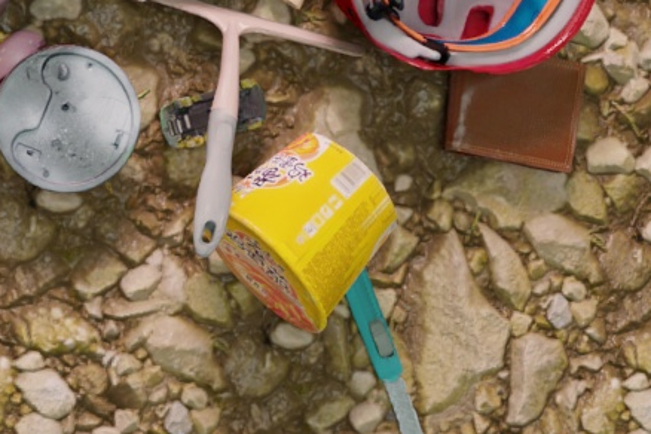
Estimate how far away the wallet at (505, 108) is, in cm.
119.3
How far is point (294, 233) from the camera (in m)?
1.052
